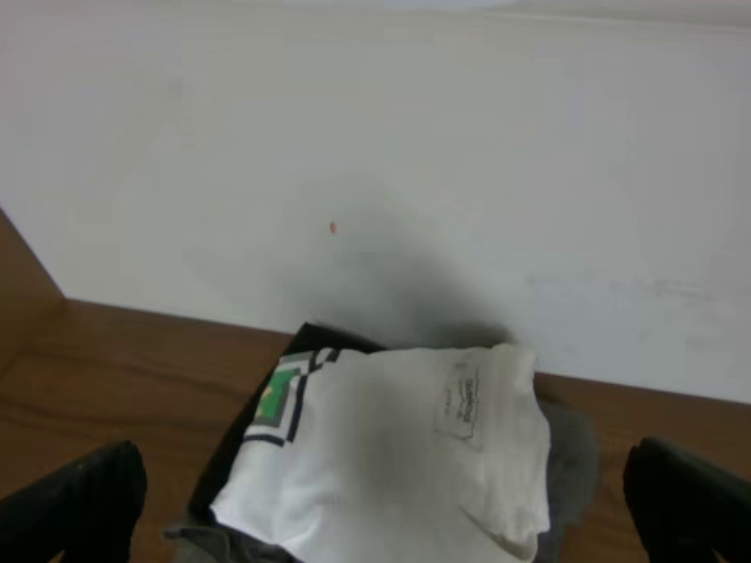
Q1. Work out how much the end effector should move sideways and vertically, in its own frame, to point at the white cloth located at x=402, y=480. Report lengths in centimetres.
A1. 1.0 centimetres to the right and 20.0 centimetres down

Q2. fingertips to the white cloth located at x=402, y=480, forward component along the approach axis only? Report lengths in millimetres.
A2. 181 millimetres

